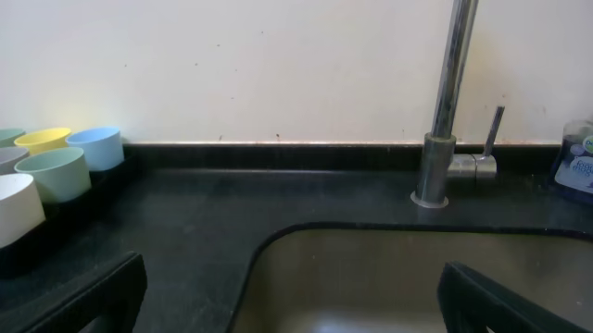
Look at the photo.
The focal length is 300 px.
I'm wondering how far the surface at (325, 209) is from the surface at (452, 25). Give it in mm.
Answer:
258 mm
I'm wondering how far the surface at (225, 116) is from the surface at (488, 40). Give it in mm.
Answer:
418 mm
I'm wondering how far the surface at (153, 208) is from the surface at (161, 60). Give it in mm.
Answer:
245 mm
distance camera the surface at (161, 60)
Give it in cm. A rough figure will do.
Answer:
50 cm
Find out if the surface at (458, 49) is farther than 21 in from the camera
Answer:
no
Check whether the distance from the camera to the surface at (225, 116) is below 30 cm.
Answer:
no
